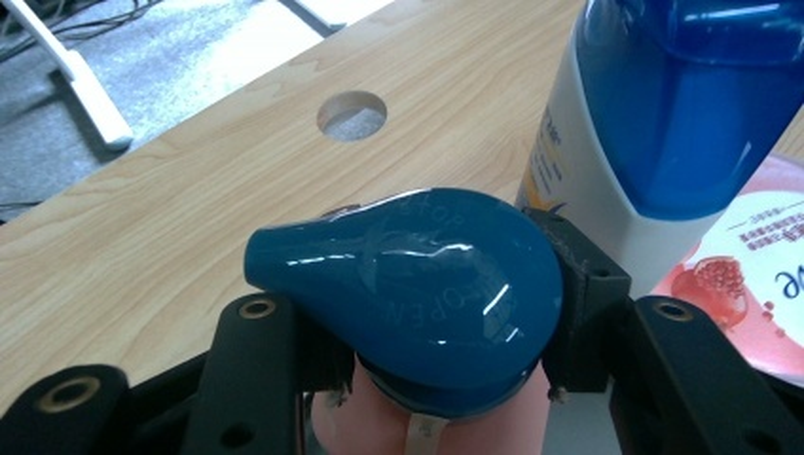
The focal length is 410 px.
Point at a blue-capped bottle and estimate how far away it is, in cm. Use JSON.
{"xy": [677, 97], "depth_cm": 6.9}
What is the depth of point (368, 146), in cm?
27.4
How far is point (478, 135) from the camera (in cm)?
27.3
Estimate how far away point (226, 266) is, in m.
0.234
